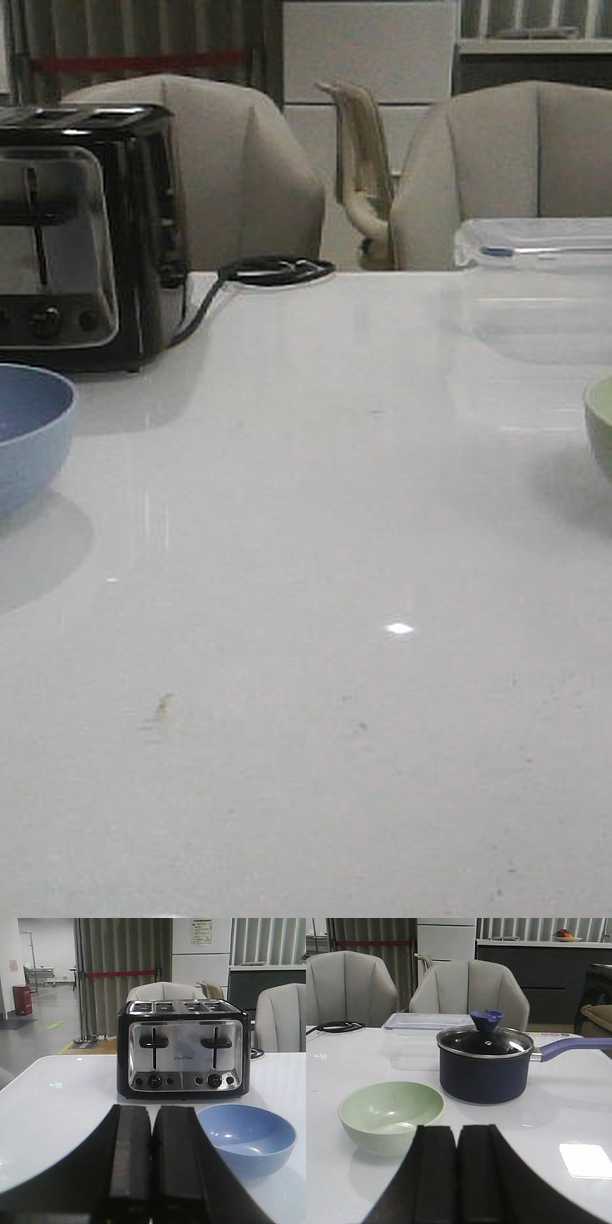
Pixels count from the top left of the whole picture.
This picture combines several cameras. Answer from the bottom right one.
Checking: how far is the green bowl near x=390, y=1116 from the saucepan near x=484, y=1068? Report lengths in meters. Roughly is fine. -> 0.16 m.
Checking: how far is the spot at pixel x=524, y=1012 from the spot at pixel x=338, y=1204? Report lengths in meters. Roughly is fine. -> 1.06 m.
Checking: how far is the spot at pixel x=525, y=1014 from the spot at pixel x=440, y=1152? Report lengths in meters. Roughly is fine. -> 1.21 m.
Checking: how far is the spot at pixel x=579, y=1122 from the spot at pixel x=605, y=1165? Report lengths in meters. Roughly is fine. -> 0.10 m.
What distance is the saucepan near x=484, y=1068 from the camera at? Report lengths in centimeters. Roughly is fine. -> 50 cm.
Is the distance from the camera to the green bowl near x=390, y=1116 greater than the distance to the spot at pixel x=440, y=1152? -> Yes.
